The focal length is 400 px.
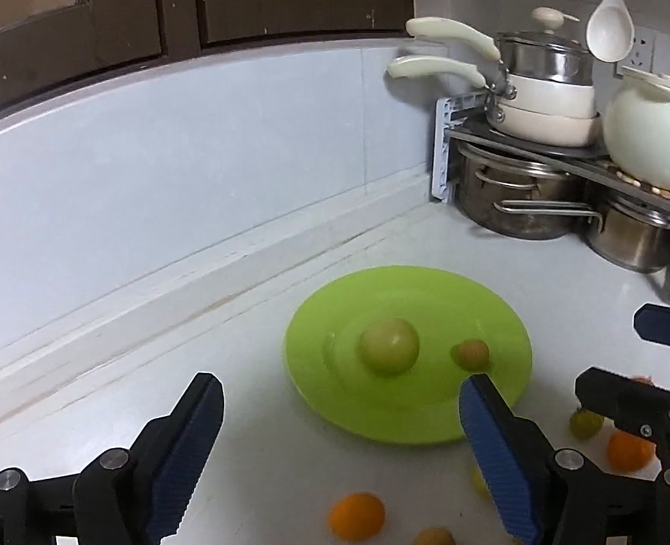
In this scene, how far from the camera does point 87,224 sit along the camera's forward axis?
1.016 feet

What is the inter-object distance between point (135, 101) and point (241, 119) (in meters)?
0.112

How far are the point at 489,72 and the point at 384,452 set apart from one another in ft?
1.649

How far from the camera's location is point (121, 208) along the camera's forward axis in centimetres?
32.8

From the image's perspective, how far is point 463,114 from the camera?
54.3 centimetres

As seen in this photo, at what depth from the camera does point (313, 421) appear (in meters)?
0.302

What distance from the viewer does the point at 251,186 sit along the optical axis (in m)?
0.416

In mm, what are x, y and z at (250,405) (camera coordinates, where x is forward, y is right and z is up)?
(316, -70, -111)

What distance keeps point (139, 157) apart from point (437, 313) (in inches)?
12.63

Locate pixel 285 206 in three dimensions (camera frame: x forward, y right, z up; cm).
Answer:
(45.8, -5.8, 7.6)

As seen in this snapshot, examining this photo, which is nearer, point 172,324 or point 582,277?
point 172,324

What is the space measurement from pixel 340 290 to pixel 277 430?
0.164 metres

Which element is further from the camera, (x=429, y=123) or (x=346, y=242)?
(x=429, y=123)

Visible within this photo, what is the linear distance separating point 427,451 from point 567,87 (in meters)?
0.454

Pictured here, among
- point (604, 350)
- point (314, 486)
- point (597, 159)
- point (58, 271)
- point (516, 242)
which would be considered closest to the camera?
point (314, 486)

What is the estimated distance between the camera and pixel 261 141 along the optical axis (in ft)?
1.315

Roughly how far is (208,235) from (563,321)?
38.6 cm

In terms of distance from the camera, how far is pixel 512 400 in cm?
28.1

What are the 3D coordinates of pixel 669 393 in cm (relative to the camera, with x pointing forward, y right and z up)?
(9.8, 11.5, -4.2)

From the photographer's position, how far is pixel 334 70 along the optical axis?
42.1cm

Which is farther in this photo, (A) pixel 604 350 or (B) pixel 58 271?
(A) pixel 604 350

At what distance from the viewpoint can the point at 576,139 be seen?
16.94 inches

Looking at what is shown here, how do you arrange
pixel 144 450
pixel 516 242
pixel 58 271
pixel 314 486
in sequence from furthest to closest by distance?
pixel 516 242 > pixel 58 271 > pixel 314 486 > pixel 144 450
